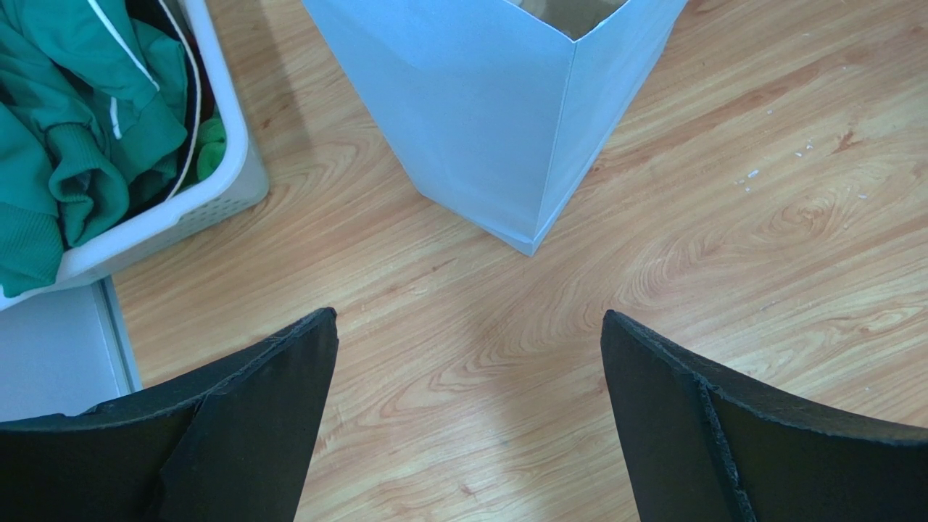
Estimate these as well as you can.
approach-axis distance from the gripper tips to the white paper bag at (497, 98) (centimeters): 6.6
